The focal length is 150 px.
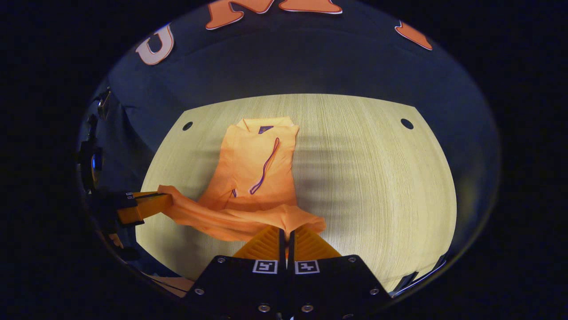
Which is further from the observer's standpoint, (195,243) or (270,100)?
(270,100)

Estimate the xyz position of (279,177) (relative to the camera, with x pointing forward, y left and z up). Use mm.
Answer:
(300, 10, -32)

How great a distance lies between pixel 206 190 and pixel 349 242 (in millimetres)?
335

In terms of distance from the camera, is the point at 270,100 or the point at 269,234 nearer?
the point at 269,234

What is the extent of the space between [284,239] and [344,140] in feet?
1.017

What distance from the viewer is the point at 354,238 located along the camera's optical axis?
0.208 m

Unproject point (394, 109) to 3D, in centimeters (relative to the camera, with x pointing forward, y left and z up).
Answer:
(38.5, -41.9, 23.6)

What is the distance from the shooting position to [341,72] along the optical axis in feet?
1.111

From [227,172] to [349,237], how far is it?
0.308 m

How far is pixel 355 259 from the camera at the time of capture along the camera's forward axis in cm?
6.3

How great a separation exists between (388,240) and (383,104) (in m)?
0.508

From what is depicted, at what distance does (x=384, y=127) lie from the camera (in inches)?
13.49

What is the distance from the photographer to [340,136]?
346mm

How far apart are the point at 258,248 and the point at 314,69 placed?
494 mm

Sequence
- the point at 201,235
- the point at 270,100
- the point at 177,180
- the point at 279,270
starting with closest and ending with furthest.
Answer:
the point at 279,270
the point at 201,235
the point at 177,180
the point at 270,100

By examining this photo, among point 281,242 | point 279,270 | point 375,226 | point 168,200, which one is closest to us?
point 279,270

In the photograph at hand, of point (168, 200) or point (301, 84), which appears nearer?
point (168, 200)

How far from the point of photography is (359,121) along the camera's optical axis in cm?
36.9

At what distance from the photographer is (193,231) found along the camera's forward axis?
255mm

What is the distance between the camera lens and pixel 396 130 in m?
0.332

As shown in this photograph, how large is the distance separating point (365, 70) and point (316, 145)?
1.094ft

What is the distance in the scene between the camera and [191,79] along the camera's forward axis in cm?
36.6

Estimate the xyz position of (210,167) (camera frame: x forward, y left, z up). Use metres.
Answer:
(0.342, 0.198, -0.012)
